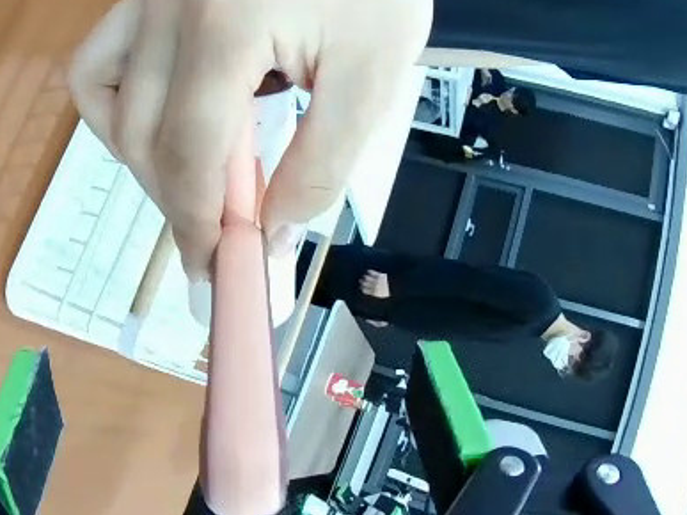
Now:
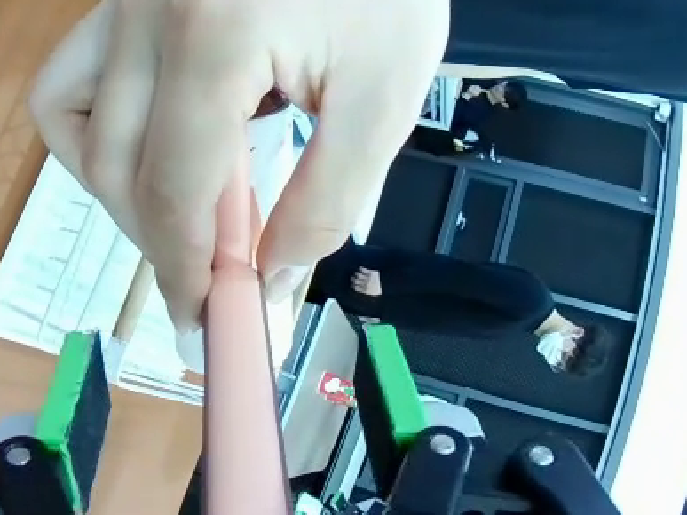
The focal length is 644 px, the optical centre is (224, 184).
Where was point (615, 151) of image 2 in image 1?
[623, 159]
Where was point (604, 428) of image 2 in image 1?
[611, 435]
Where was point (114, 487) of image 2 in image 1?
[123, 478]
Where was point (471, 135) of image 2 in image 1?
[480, 142]
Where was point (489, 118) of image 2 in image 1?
[498, 125]
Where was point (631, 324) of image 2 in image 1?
[638, 330]
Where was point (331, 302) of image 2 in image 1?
[339, 304]
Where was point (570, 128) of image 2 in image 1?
[579, 135]
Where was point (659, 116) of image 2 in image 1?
[667, 123]
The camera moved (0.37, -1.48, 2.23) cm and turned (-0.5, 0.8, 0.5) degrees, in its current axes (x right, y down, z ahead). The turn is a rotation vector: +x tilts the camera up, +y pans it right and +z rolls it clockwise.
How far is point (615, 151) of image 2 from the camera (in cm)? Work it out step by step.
In image 1: (623, 159)
Lens distortion: too large to triangulate
Estimated depth ~ 453.1 cm
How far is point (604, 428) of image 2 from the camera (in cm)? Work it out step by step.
In image 1: (611, 435)
Lens distortion: too large to triangulate
Estimated depth ~ 389.6 cm
